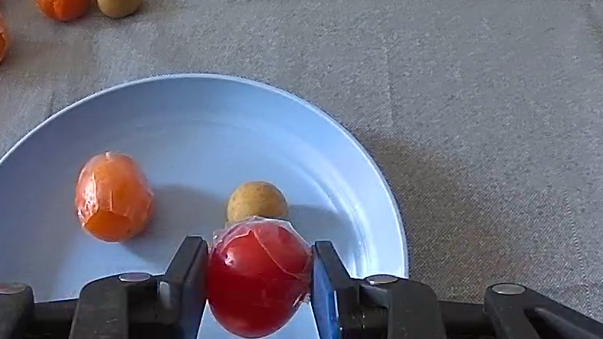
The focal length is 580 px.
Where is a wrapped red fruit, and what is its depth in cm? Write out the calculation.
Position in the image: (258, 275)
Opposite edges: (252, 338), (264, 217)
Apparent size = √((264 − 252)² + (338 − 217)²) = 122 px
Real size ≈ 3.0 cm
Distance = focal length × real size / apparent size = 580 × 3.0 / 122 = 14.3 cm
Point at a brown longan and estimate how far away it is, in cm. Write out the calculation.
Position in the image: (256, 200)
Opposite edges: (226, 204), (285, 199)
Apparent size = √((285 − 226)² + (204 − 199)²) = 59 px
Real size ≈ 2.6 cm
Distance = focal length × real size / apparent size = 580 × 2.6 / 59 = 25.6 cm
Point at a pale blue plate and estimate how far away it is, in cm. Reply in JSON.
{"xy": [342, 157], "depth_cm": 25.0}
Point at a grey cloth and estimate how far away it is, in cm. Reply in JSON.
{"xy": [572, 65], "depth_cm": 29.8}
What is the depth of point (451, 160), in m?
0.27
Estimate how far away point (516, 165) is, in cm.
26.3
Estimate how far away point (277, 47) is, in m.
0.33
